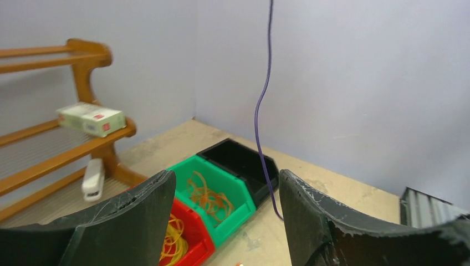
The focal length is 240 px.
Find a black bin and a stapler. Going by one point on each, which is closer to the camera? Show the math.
Black bin: at (244, 163), depth: about 61.8 cm
Stapler: at (92, 178), depth: about 47.7 cm
Compare the depths: 47.7 < 61.8
Closer to the camera: stapler
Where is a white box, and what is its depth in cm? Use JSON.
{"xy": [91, 118], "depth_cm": 41.0}
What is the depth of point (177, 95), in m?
0.819
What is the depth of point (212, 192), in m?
0.524
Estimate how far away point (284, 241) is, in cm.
45.7
